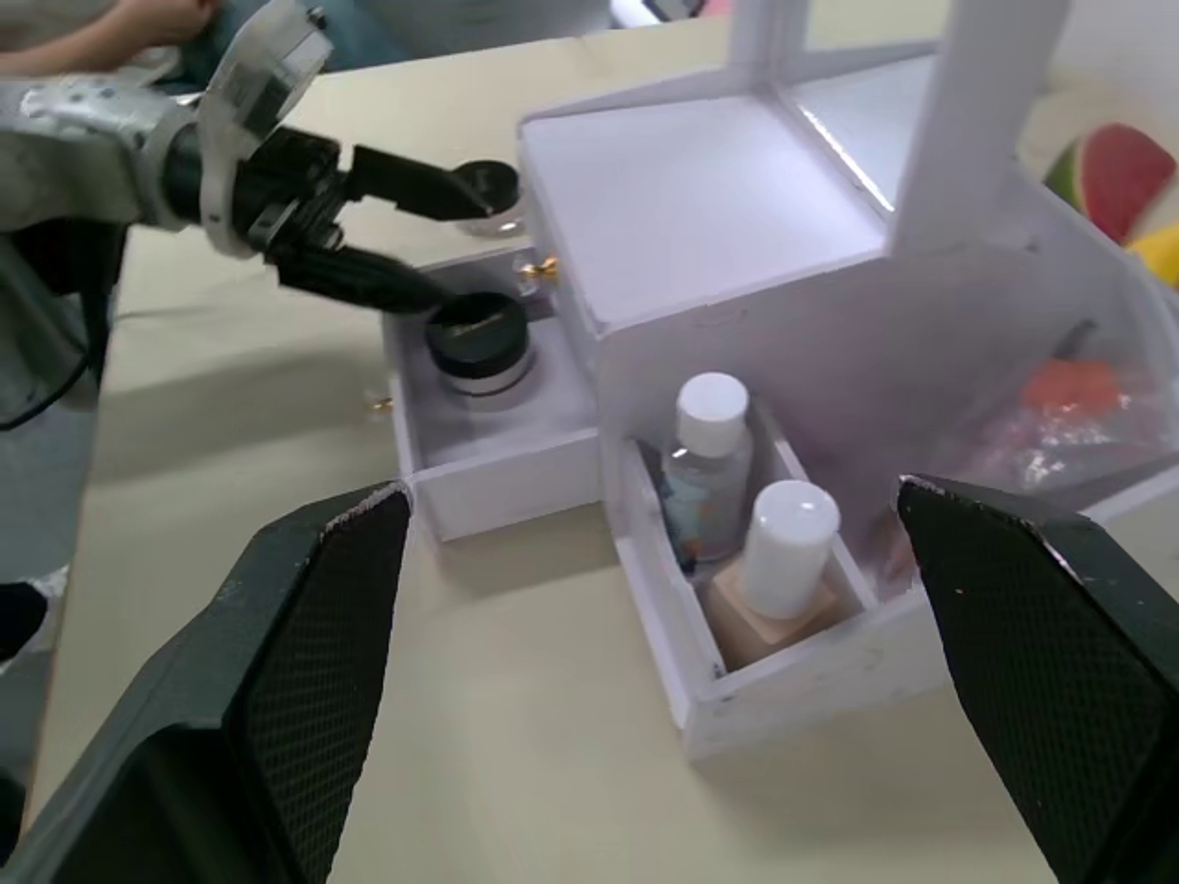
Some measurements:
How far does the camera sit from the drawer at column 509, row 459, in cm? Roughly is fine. 32 cm
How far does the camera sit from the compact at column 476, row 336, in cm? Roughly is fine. 39 cm
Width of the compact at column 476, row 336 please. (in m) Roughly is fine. 0.05 m
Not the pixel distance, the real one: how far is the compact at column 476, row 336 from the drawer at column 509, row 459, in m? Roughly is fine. 0.09 m
